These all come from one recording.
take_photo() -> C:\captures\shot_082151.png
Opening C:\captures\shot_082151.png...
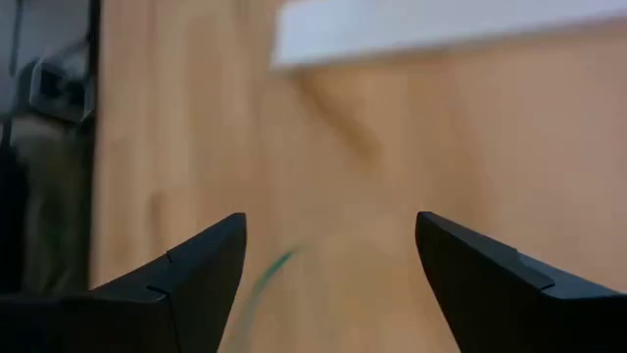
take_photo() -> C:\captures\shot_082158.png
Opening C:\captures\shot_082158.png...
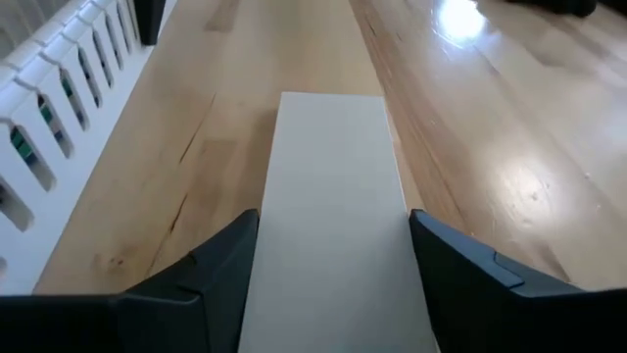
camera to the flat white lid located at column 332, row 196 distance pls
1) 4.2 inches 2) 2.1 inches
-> 1
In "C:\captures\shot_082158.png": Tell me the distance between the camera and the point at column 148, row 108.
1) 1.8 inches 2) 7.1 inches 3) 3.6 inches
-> 2
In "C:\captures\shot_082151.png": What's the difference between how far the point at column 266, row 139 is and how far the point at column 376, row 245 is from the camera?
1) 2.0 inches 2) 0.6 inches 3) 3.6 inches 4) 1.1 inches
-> 1
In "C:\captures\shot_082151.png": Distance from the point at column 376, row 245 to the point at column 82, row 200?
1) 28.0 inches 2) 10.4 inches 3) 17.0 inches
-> 2
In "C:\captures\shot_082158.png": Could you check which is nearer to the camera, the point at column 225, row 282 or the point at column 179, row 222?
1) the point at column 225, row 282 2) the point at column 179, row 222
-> 1
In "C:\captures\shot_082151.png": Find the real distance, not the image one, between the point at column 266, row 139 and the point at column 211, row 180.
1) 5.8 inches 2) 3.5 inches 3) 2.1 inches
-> 3
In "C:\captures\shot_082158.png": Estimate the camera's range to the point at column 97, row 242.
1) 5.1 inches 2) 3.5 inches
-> 1
